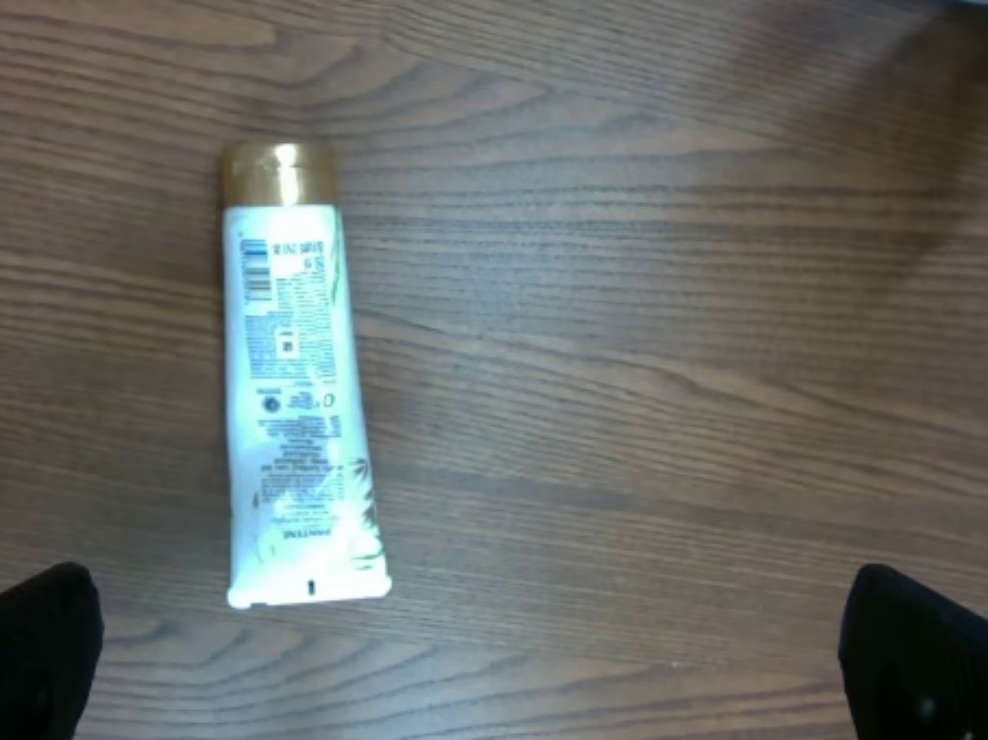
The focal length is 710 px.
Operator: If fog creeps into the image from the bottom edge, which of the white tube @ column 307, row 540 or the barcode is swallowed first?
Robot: the white tube
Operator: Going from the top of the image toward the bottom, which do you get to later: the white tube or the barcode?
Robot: the white tube
